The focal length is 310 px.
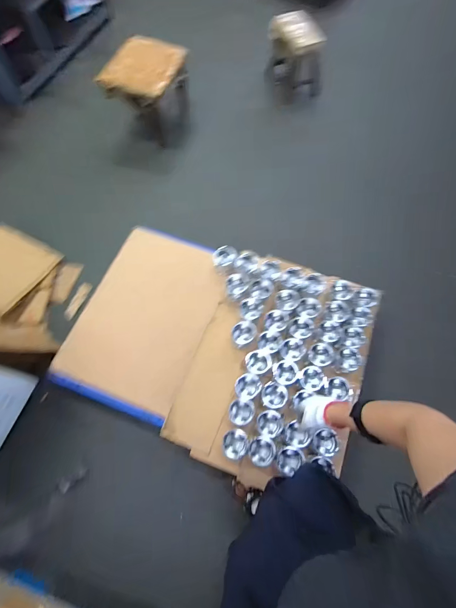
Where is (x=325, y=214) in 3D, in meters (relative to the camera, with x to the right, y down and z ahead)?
(0.641, -0.590, 2.020)

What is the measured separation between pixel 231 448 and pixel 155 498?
499 millimetres

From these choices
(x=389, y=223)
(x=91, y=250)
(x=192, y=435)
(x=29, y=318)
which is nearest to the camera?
(x=192, y=435)

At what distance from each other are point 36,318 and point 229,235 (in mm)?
1363

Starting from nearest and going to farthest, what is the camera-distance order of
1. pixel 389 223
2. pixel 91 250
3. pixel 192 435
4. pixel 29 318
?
1. pixel 192 435
2. pixel 29 318
3. pixel 389 223
4. pixel 91 250

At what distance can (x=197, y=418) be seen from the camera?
1201 mm

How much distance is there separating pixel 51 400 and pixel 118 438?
33.7 cm

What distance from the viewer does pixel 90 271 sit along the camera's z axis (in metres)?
2.09

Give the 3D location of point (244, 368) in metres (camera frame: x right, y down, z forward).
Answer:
(0.066, 0.254, 1.208)

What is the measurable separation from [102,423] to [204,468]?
1.583 feet

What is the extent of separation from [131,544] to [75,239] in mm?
1719

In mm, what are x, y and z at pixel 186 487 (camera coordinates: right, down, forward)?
(-177, 790, 1320)

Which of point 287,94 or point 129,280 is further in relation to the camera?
point 287,94

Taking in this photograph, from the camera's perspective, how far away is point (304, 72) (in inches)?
86.78

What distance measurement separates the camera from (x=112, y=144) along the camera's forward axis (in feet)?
6.10

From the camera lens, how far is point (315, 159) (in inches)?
79.76

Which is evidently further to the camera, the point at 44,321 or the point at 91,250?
the point at 91,250

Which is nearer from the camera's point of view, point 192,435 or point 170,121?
point 192,435

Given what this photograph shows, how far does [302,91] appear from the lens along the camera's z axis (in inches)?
88.28

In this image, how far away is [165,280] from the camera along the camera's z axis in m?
1.75

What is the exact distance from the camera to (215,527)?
1.27 metres

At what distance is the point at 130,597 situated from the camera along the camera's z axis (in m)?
1.19

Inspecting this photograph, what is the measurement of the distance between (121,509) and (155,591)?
32.1 cm
